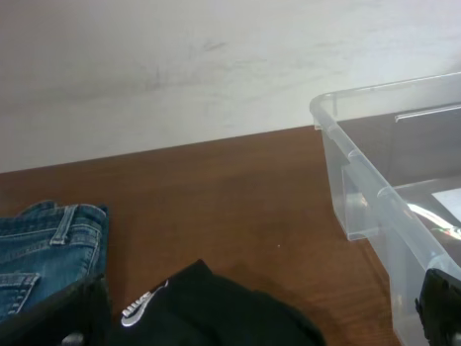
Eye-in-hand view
Aligning with the black garment at column 204, row 315. Lateral correction? Vertical correction?

Left 0.047 m / down 0.126 m

Please say whether the container at column 455, row 145 lies to the right of the robot's hand. Reply YES or NO.

YES

What is the lateral distance, with direction, from the gripper tips to the blue cloth at column 24, row 254?

Left 0.254 m

I need the approach-axis distance from the fingertips to the blue cloth at column 24, row 254.

0.190 m

